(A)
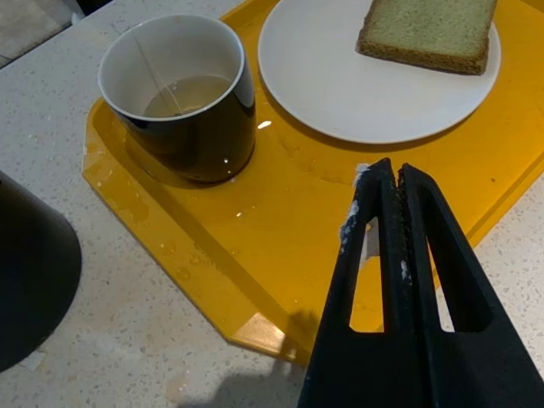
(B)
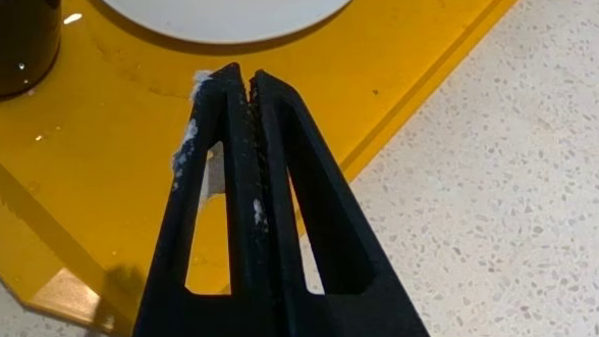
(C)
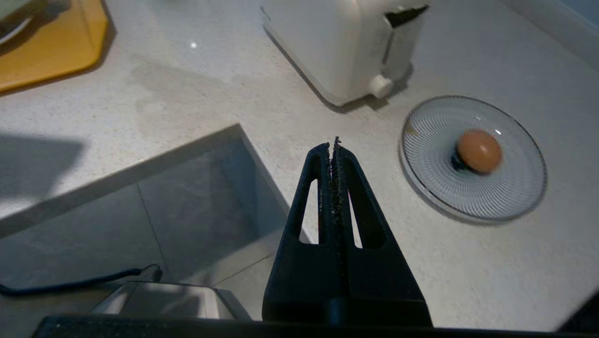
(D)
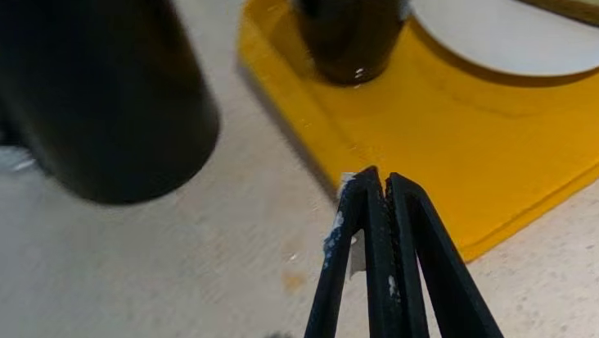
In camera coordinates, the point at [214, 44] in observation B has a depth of 36.6 centimeters.
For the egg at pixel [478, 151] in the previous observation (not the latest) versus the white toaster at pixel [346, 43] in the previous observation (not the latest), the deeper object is the egg.
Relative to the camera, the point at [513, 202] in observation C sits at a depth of 36.0 centimeters.
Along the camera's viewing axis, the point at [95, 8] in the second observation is 38.2 centimeters out.
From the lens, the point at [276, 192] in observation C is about 36.5 centimeters away.
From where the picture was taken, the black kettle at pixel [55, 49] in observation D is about 27.8 centimeters away.
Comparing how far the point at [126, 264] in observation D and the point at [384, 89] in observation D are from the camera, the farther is the point at [384, 89] in observation D.
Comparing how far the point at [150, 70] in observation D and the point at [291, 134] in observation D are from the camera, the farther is the point at [291, 134] in observation D.
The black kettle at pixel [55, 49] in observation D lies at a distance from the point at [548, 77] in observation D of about 35.1 centimeters.
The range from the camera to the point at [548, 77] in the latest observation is 42.2 centimeters.
